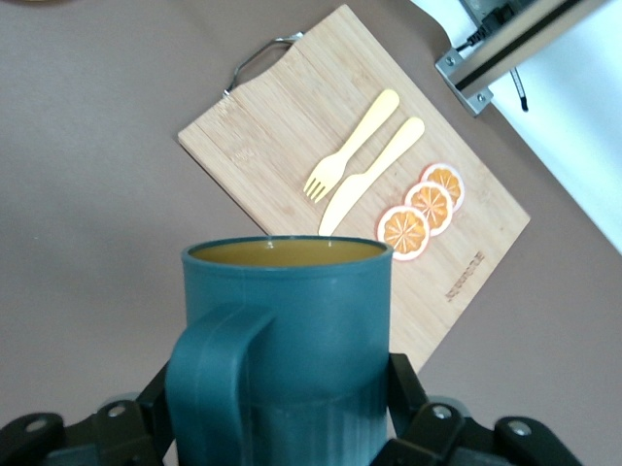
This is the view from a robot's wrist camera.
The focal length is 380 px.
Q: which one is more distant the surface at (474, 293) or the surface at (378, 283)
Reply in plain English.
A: The surface at (474, 293) is deeper.
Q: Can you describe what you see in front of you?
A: A teal mug with a yellowish inside is between my black gripper fingers. Behind it, a wooden board with a metal handle lies on a grey-brown surface, with a pale yellow fork and knife and three orange slices on it. Part of a metal frame with a black cable is at the top right.
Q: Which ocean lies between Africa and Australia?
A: The Indian Ocean lies between Africa and Australia.
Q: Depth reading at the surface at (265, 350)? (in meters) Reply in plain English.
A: 0.108 m from the camera.
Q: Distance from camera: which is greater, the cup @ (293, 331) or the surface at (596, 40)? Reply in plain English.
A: The surface at (596, 40) is the more distant one.
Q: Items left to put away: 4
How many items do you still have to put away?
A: 4 items
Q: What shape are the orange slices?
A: Round and flat
